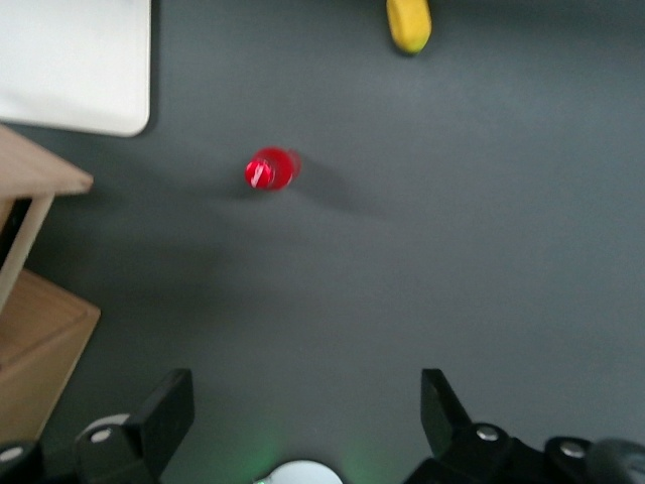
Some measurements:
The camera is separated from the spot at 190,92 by 54.3 cm.
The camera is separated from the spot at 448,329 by 63.2 cm.
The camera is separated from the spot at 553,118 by 55.0 cm.
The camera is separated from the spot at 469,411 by 67.0 cm.
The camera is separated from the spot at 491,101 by 54.5 cm.
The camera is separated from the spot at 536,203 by 58.0 cm.
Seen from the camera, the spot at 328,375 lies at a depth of 65.2 cm.
